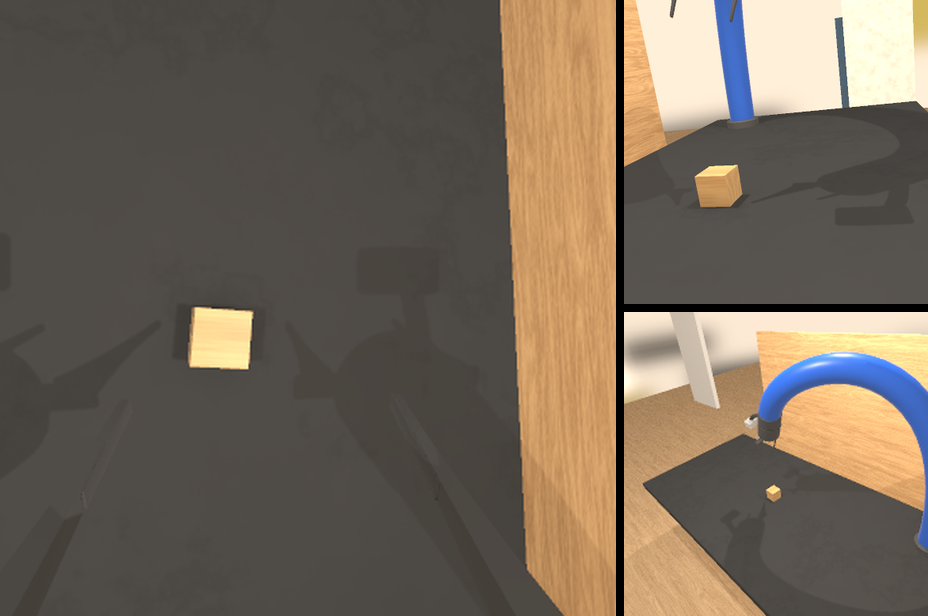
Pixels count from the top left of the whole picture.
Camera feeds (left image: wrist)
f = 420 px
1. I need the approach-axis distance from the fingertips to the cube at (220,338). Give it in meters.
Approx. 0.170m.
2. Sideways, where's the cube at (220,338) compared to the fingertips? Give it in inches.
1.2in left to line up with the cube at (220,338).
